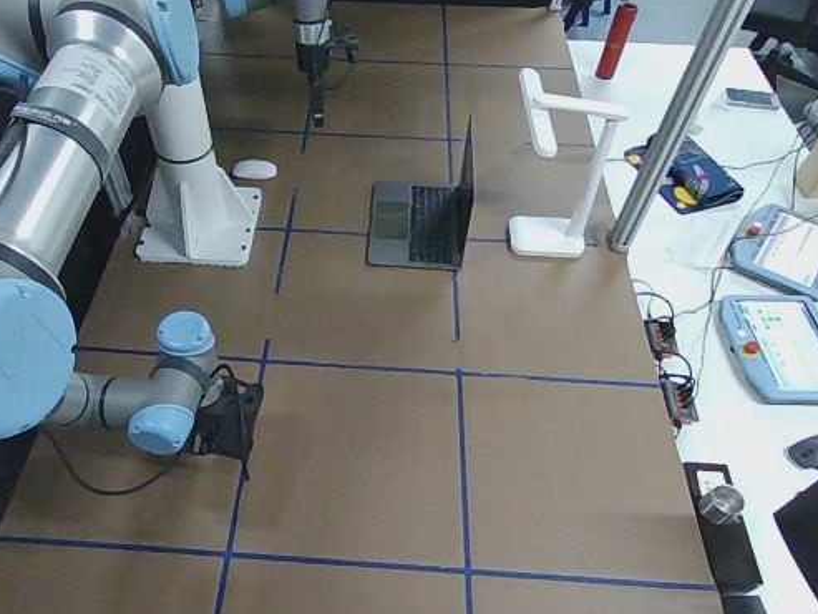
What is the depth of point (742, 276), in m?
1.527
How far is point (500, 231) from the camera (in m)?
1.483
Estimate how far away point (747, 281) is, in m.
1.519
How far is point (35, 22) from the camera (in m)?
0.620
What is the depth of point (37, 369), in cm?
45.4
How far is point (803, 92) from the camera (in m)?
3.451
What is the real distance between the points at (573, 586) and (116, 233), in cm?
123.2
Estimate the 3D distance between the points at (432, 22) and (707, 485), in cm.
174.3
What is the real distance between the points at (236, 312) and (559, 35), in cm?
156.7
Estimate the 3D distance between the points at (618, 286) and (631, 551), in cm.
62.6
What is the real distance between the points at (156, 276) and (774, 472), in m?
1.361
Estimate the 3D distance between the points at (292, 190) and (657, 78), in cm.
139.4
